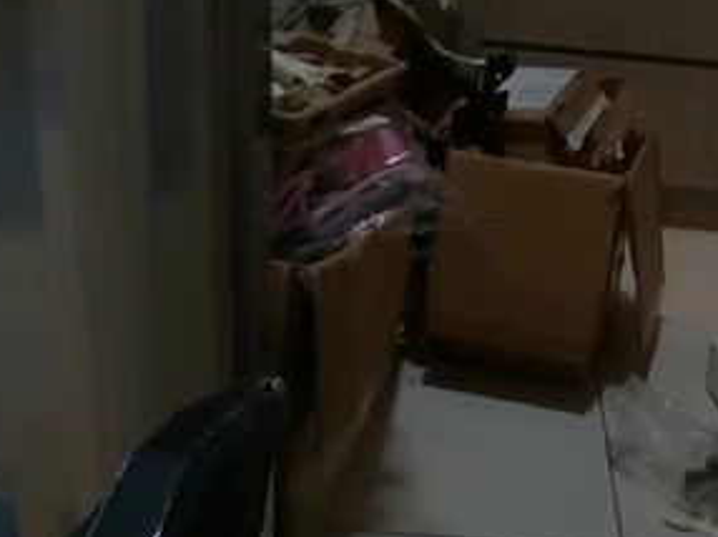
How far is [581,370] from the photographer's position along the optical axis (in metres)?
1.126

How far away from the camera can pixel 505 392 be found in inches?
45.42

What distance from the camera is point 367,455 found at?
106.2cm

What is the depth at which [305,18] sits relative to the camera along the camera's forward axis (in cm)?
130.6

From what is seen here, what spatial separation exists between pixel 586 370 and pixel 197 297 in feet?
2.686

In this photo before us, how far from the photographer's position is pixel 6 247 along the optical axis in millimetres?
347

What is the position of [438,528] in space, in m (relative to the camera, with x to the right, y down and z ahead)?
(0.076, 0.247, 0.974)

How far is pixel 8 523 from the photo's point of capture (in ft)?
1.147

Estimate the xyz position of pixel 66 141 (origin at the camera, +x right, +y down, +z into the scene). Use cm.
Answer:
(-9.0, -3.9, 33.1)

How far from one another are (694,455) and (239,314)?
0.758 metres

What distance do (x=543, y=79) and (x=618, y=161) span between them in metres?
0.136

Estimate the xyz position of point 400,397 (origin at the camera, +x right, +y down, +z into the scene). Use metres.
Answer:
(0.047, 0.145, 1.147)

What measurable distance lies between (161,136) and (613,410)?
0.865 metres

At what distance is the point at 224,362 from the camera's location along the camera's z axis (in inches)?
15.50

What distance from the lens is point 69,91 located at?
1.067 ft

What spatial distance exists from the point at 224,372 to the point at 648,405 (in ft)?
2.659

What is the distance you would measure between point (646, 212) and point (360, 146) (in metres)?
0.433

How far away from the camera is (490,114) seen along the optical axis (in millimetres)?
1131
